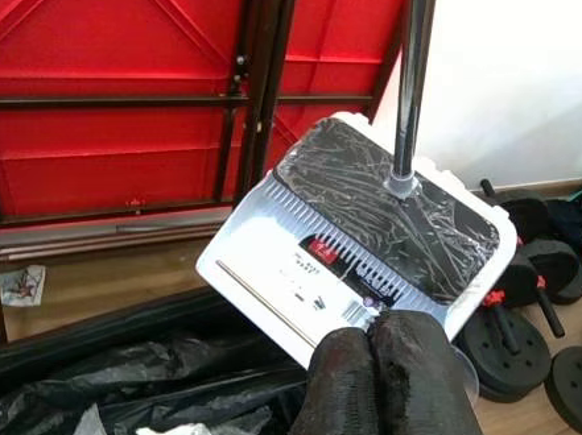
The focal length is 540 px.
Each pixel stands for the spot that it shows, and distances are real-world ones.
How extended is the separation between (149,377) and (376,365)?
625mm

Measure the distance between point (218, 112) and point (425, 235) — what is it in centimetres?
43.1

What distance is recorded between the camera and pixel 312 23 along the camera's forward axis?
31.14 inches

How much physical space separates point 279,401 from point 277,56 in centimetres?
46.8

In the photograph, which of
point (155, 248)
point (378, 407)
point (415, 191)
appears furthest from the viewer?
point (155, 248)

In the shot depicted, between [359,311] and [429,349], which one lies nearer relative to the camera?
[429,349]

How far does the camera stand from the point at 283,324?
22.88 inches

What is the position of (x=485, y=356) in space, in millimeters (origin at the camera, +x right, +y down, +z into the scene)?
(395, 283, 1032)

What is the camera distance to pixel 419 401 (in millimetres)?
66

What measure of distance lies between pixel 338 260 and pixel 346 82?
0.40 metres

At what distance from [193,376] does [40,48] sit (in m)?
0.44

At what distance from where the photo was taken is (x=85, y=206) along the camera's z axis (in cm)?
88.2

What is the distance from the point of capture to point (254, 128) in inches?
31.31

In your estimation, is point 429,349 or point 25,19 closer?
point 429,349

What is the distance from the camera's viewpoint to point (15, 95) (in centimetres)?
70.9

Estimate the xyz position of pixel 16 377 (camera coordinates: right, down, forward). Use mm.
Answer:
(-304, 179, 609)

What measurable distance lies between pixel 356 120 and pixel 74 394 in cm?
45.4

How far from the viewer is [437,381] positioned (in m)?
0.07

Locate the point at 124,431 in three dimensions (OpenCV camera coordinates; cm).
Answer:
(-20.5, 26.6, 66.1)

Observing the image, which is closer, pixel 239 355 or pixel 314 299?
pixel 314 299

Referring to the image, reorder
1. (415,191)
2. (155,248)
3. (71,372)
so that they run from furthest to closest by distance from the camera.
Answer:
(155,248) > (71,372) > (415,191)

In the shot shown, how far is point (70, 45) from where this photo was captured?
68.7 cm

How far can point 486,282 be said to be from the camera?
0.51 metres
